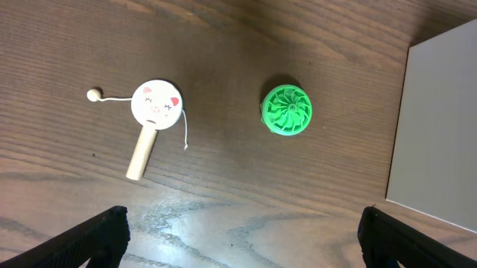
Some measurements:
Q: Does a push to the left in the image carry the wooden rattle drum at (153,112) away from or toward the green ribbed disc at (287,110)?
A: away from
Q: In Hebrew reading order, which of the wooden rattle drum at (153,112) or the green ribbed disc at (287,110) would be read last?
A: the wooden rattle drum
